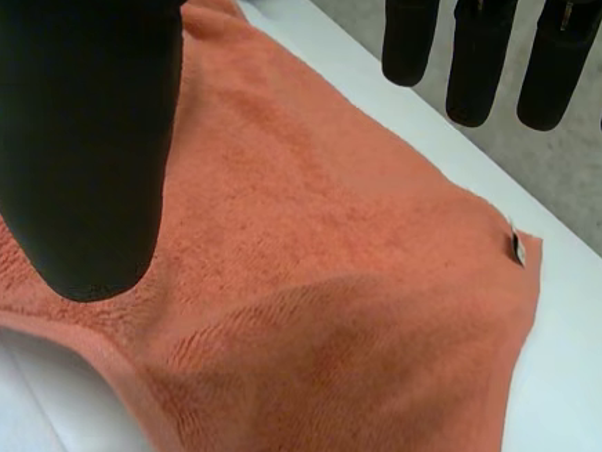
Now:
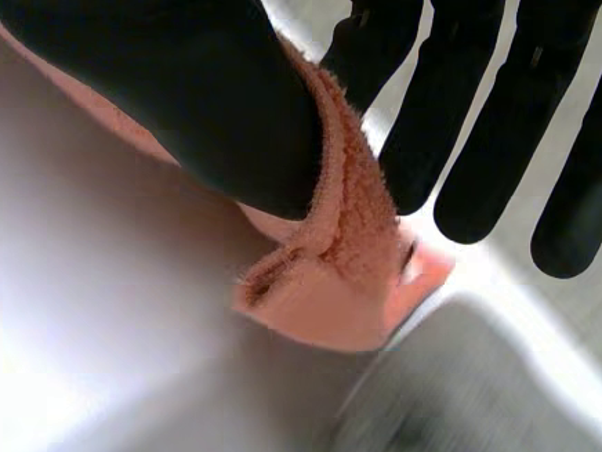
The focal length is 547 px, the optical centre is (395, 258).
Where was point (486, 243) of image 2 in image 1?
out of view
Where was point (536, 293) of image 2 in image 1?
out of view
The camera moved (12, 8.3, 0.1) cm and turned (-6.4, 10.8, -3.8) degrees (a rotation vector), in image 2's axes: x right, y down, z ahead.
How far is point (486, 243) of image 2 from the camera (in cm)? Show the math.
Match in image 1: out of view, so can't triangulate
Estimated depth ≈ 60.8 cm
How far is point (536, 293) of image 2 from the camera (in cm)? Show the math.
Match in image 1: out of view, so can't triangulate
Estimated depth ≈ 60.0 cm
